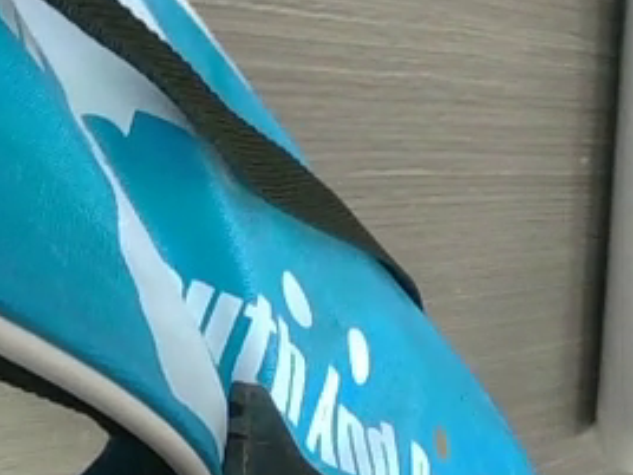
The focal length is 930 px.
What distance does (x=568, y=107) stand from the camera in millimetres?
412

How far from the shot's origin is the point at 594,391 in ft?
1.636

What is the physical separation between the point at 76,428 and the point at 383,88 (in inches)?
6.18

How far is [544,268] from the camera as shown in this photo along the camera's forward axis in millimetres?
434

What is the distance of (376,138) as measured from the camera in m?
0.337

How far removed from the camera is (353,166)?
33.2 centimetres

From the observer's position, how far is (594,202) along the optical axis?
44.6 cm

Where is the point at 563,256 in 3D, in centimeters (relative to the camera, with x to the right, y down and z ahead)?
(11.3, 0.9, 44.2)

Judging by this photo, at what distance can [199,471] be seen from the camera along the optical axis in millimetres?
108

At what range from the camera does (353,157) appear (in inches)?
13.03

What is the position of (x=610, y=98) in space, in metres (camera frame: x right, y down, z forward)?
(0.130, -0.062, 0.431)

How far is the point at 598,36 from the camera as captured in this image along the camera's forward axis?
41.2cm

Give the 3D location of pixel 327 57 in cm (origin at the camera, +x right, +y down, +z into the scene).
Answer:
(0.3, -5.9, 31.1)
